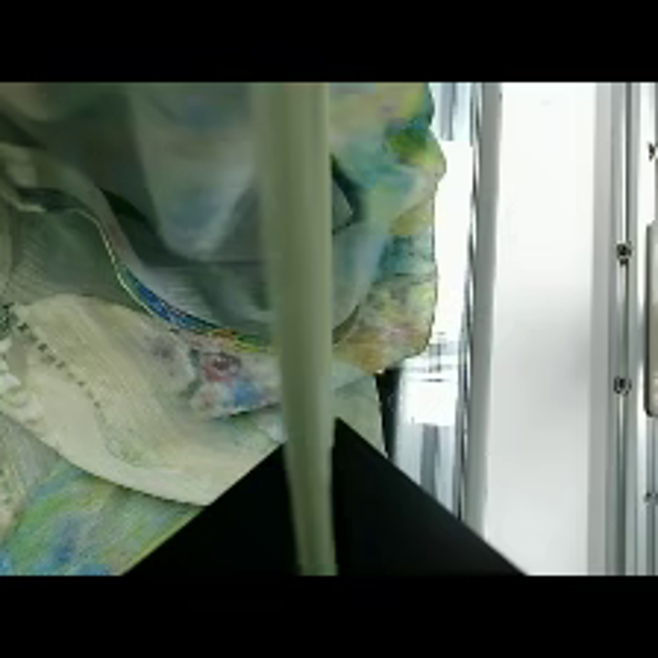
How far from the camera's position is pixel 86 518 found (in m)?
0.227

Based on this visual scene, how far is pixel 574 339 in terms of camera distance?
352mm

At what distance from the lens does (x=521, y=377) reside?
33.9 cm

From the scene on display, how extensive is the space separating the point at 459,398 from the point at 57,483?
183 mm

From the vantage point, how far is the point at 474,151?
13.49 inches

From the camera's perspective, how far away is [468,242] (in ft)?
1.105

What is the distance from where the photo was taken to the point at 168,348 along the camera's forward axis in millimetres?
241

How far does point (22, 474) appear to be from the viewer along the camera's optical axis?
22.8 centimetres

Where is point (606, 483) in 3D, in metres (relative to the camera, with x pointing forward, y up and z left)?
(0.350, -0.071, -0.149)

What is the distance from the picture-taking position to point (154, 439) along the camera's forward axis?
236 millimetres

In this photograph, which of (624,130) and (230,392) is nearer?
(230,392)

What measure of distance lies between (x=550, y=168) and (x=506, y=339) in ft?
0.305

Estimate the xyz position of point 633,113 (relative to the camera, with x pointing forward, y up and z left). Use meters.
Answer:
(0.378, 0.122, -0.175)

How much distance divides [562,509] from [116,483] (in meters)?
0.217

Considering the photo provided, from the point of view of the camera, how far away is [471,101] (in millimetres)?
346

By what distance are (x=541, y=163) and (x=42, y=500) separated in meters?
0.280

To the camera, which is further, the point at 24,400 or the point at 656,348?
the point at 656,348

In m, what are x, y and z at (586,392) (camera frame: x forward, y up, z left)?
(0.352, -0.026, -0.139)

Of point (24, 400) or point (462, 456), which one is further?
point (462, 456)

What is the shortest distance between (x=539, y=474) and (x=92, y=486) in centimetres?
21.1
